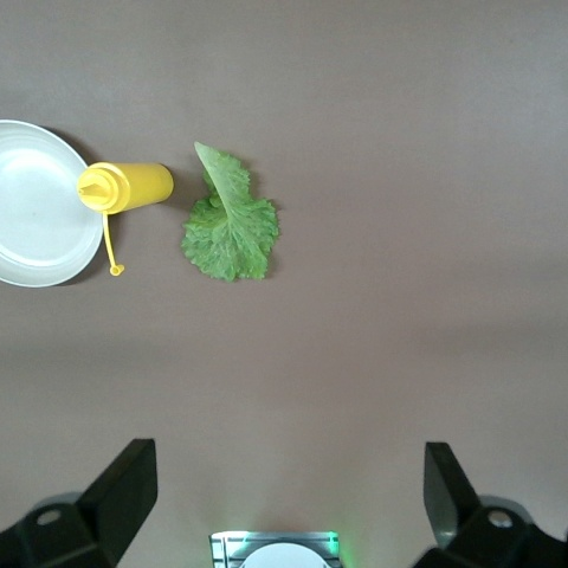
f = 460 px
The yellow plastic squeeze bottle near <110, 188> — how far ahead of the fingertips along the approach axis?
26.4 centimetres.
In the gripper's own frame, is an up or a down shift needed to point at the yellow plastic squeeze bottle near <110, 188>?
Up.
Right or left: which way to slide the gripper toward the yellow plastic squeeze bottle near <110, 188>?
Left.
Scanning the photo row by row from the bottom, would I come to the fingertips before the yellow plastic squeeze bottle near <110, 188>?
Yes.
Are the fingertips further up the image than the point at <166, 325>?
No.
